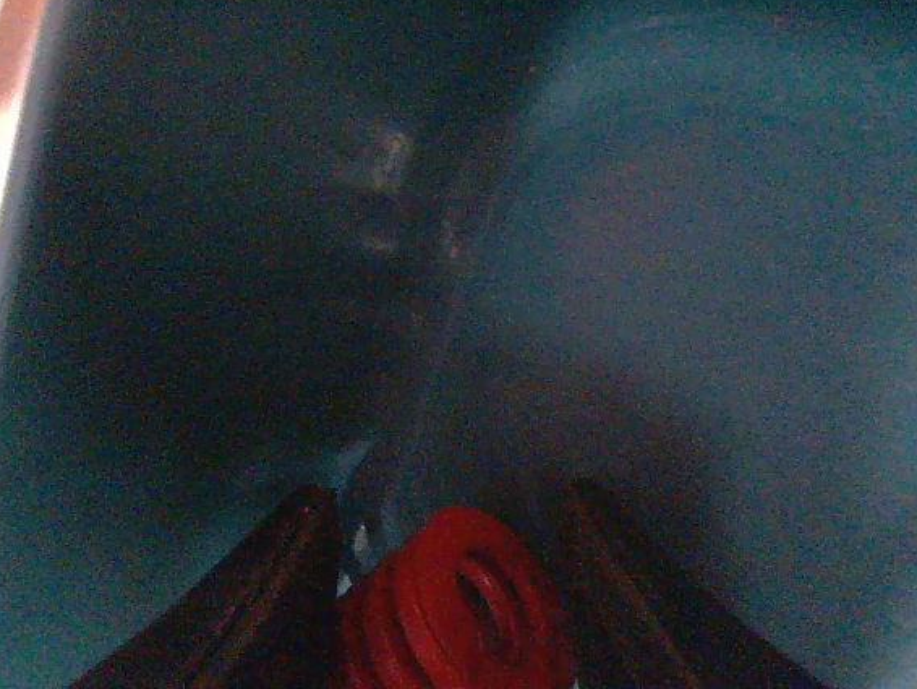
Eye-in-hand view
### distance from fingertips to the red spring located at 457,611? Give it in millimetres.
19 millimetres

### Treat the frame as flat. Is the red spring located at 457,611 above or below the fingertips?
below

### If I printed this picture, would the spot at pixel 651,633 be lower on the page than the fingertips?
yes

